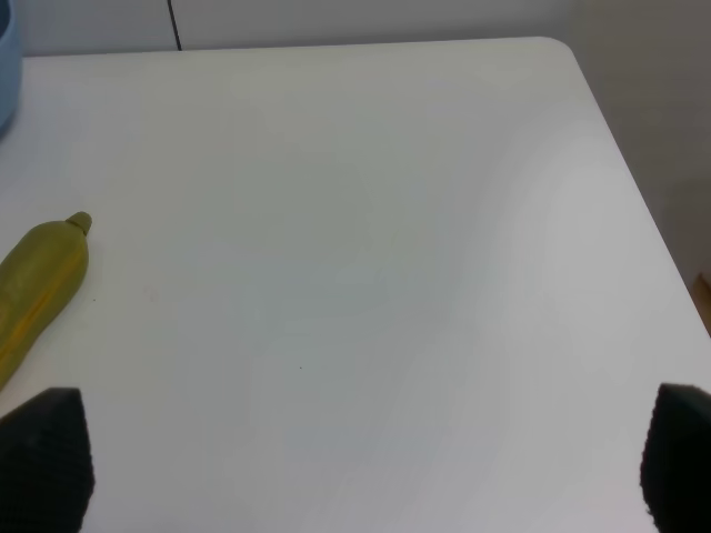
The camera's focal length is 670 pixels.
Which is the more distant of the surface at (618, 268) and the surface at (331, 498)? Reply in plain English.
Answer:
My answer is the surface at (618, 268).
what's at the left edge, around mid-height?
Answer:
It's a long olive-green object with a stubby stem end, like a squash or cucumber.
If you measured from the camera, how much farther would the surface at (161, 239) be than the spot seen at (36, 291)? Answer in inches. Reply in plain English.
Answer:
Looks like 2.8 in.
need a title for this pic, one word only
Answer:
Tabletop
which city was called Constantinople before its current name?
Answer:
Istanbul, in Turkey, was formerly called Constantinople.
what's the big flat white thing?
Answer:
a tabletop
